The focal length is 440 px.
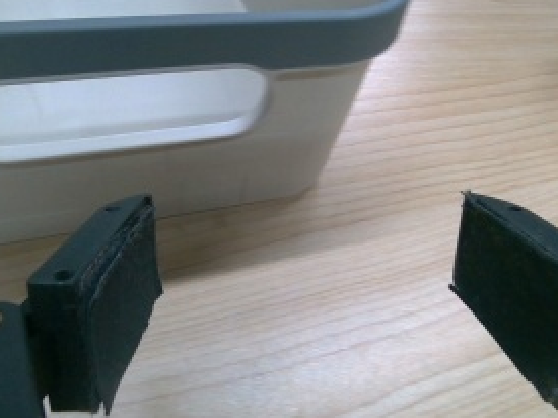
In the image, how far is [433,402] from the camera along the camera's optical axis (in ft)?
0.485

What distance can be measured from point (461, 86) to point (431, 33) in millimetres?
58

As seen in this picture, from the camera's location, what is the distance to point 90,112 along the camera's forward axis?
0.202 metres

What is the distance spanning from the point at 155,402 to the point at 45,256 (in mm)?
66

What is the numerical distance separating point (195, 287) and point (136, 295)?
0.074 meters

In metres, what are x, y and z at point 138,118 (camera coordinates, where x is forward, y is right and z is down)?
(0.205, -0.067, -0.043)

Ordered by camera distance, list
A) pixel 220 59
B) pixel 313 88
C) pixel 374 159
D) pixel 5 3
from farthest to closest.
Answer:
pixel 5 3 → pixel 374 159 → pixel 313 88 → pixel 220 59

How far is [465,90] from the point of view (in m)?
0.265

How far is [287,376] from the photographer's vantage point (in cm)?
14.5

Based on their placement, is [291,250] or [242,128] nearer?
[242,128]

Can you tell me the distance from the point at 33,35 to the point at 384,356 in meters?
0.141

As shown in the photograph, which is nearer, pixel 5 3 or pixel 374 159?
pixel 374 159

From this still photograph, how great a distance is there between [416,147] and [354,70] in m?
0.104

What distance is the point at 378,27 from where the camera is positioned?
0.396ft

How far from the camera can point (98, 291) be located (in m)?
0.068

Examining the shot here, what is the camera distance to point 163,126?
0.205m

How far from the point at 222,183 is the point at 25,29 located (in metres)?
0.085

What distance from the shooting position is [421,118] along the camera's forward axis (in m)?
0.240

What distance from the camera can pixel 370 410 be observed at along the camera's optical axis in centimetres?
14.3

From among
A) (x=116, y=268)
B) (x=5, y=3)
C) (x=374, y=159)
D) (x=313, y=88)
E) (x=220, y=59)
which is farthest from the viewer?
(x=5, y=3)

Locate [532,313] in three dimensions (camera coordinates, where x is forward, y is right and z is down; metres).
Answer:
(0.079, 0.044, 0.018)

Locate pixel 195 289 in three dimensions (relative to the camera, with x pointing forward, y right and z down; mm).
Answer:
(157, -30, 29)
